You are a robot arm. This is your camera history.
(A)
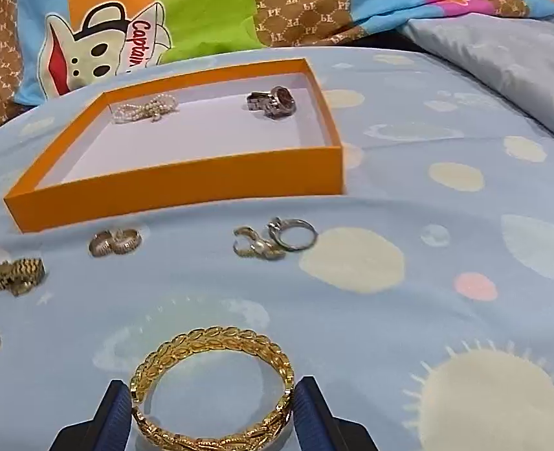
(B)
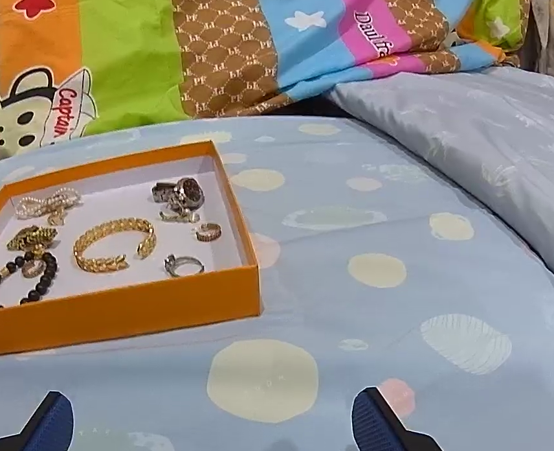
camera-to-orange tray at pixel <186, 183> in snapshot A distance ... 21.1 centimetres
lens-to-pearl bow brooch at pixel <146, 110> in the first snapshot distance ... 36.4 centimetres
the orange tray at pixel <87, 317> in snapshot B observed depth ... 17.6 centimetres
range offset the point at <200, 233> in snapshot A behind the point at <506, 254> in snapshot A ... 3.4 centimetres
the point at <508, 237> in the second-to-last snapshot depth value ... 18.3 centimetres
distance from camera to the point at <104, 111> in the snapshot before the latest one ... 36.8 centimetres
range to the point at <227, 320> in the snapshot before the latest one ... 16.0 centimetres
